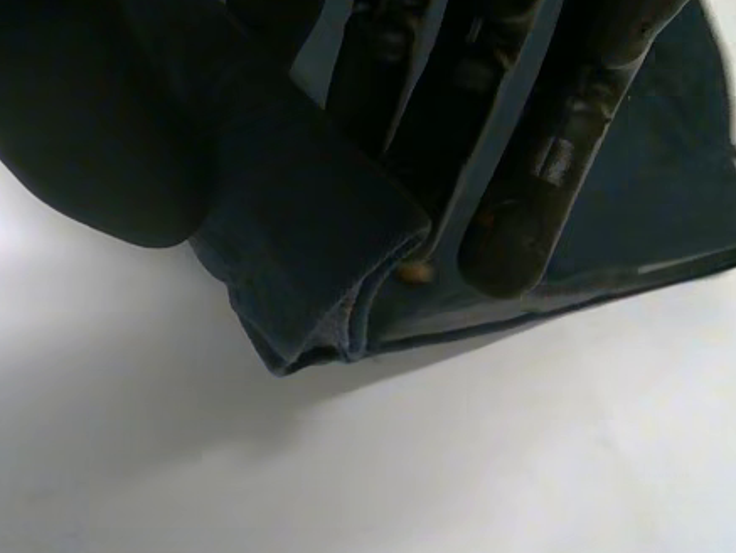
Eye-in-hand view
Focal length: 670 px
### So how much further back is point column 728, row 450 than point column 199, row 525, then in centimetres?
14.4

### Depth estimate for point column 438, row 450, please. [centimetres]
25.1

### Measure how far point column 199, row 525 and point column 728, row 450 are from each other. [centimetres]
26.7

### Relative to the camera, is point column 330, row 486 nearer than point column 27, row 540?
no

